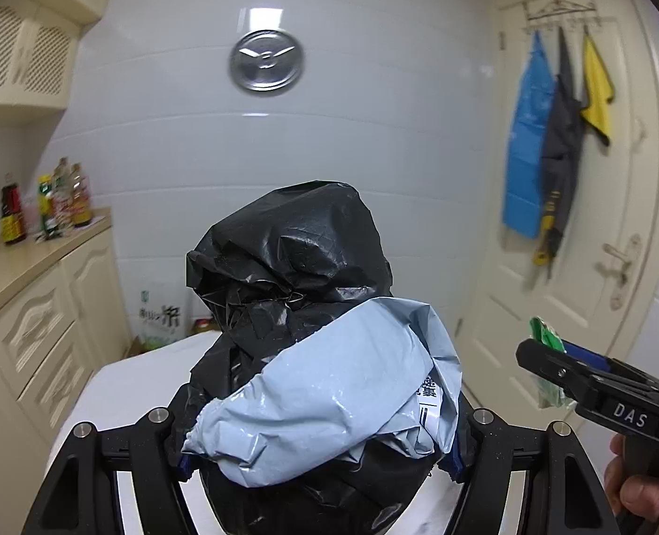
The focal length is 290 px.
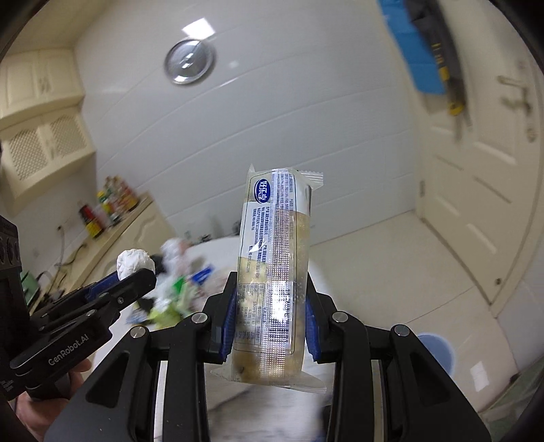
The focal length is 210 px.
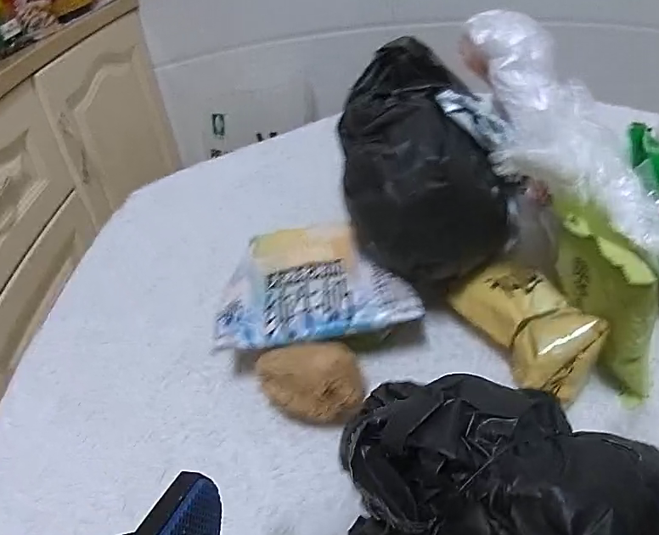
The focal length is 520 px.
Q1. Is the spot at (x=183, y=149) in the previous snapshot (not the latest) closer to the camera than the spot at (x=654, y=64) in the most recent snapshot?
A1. Nope.

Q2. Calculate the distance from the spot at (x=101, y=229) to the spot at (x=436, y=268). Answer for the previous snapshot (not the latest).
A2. 206.9 cm.

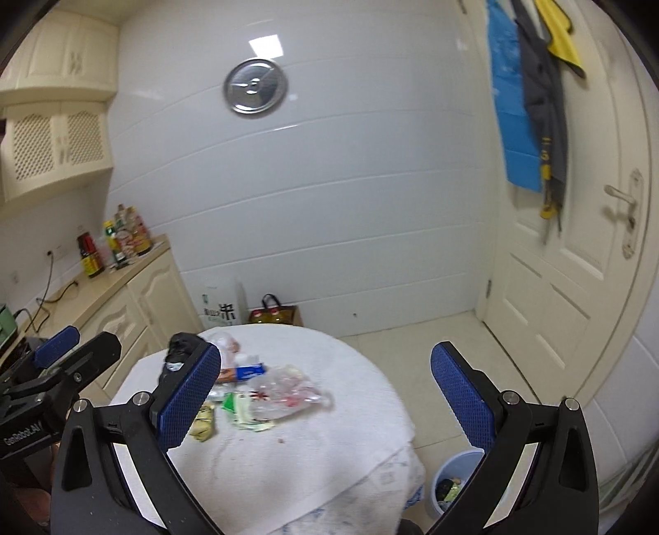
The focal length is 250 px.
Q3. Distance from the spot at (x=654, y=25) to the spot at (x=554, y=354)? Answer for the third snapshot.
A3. 85.4 cm.

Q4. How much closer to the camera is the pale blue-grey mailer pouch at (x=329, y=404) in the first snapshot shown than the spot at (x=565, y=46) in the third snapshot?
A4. 78.3 cm.

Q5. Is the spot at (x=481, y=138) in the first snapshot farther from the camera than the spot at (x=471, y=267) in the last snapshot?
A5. Nope.

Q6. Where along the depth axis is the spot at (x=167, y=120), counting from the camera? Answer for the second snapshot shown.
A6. 98.8 cm.

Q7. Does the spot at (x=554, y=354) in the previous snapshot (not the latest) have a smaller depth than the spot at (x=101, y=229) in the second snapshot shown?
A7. Yep.

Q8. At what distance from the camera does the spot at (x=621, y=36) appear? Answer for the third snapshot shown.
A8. 78.1 cm.

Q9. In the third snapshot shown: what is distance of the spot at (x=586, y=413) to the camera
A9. 20.2 cm.

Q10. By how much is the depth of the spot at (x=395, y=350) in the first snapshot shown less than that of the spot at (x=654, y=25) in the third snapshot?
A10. 66.3 cm.

